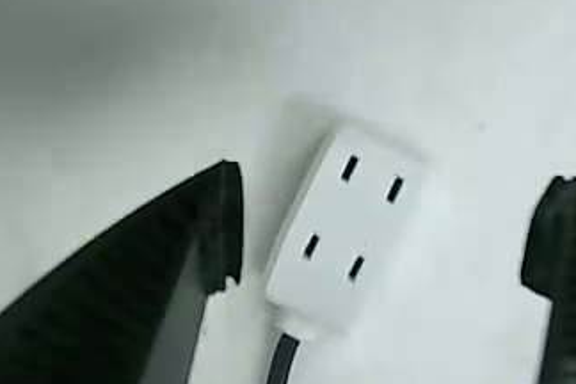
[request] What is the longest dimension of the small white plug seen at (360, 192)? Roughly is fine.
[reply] Around 61 mm.
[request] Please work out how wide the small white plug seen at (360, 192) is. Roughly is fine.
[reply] Around 31 mm.
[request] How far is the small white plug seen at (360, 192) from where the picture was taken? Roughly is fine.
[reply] Around 228 mm.
